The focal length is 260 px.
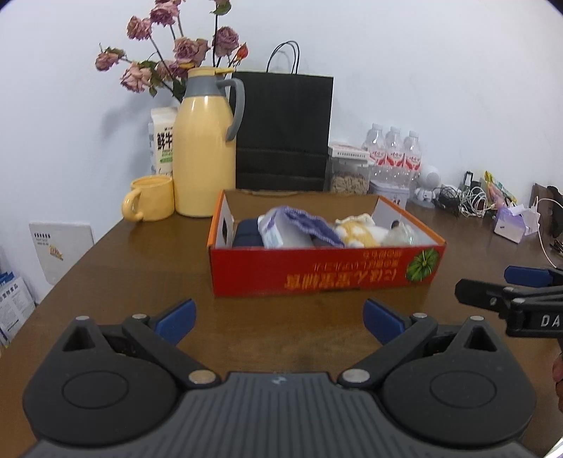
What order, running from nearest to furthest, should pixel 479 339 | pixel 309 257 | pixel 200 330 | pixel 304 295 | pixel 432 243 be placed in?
pixel 479 339 < pixel 200 330 < pixel 309 257 < pixel 304 295 < pixel 432 243

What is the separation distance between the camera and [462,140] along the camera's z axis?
0.71 metres

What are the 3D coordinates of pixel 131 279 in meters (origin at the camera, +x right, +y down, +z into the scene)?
(-0.208, 0.063, 0.324)

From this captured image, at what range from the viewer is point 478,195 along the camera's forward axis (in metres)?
0.70

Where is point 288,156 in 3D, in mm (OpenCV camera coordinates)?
(23, -195, 634)

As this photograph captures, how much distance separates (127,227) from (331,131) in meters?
0.60

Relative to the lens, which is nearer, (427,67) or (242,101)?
(242,101)

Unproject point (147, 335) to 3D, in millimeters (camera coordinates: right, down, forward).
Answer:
(-45, 34, 76)

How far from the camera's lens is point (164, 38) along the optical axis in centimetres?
56.3

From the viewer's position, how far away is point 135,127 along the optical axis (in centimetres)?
67.8

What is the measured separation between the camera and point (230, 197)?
48.6cm

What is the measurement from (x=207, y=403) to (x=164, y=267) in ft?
1.15

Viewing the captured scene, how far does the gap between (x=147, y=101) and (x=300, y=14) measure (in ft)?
1.71

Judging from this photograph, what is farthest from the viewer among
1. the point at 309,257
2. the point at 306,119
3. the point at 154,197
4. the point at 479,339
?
the point at 306,119

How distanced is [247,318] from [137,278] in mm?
175

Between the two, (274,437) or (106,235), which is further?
(106,235)

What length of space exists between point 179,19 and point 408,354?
88.5 cm

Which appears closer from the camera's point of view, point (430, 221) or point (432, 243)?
point (432, 243)

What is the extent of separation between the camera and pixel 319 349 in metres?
0.25

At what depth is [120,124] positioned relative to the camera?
67.0cm

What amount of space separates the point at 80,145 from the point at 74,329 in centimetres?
94.0

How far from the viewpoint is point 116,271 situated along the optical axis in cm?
33.8

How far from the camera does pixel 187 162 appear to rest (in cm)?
48.8
